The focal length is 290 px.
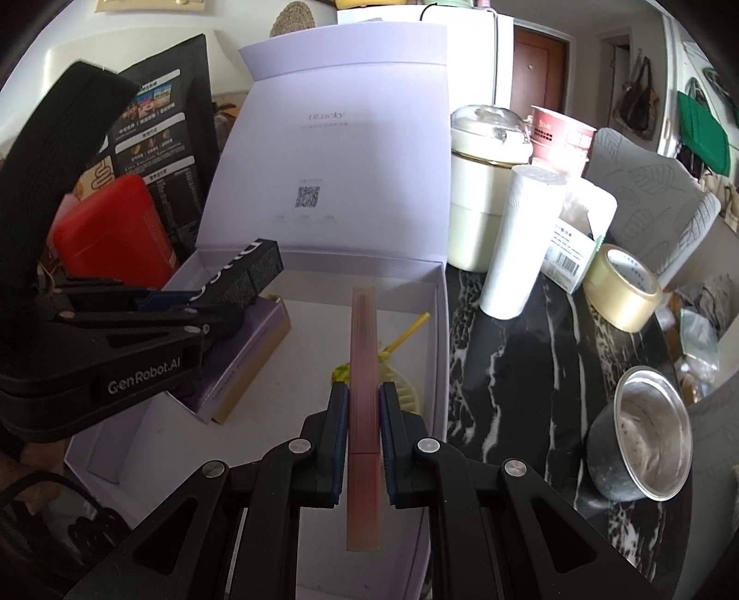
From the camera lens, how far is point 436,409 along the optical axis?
137 millimetres

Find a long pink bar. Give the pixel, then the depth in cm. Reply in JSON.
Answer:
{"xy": [364, 351], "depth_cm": 13.2}

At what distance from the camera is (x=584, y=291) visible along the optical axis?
0.253 metres

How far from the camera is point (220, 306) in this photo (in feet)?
0.466

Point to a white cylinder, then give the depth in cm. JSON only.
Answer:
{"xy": [522, 240], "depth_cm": 18.0}

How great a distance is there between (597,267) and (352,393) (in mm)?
294

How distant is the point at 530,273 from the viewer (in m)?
0.200

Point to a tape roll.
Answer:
(621, 291)

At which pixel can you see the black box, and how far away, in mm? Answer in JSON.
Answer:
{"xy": [259, 273], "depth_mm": 174}

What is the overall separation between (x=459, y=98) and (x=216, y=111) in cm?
62.5

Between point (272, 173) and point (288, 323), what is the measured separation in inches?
5.23

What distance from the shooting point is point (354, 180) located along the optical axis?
0.677 ft

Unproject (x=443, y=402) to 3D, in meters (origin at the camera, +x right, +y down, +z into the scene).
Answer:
(0.038, 0.042, 0.128)

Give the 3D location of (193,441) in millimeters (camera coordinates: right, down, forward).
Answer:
(-121, 90, 163)

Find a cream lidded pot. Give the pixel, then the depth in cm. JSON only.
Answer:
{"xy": [481, 185], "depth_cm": 20.2}

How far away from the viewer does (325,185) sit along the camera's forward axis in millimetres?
210

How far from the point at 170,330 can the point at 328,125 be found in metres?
0.221

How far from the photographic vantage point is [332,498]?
62 millimetres

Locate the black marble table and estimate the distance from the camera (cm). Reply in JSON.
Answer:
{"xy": [531, 369], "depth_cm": 19.7}

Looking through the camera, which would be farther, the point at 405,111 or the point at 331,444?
the point at 405,111

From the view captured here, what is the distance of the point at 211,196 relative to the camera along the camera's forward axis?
23.0 cm

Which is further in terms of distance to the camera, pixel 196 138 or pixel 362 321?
pixel 196 138

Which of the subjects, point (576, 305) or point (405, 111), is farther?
point (576, 305)
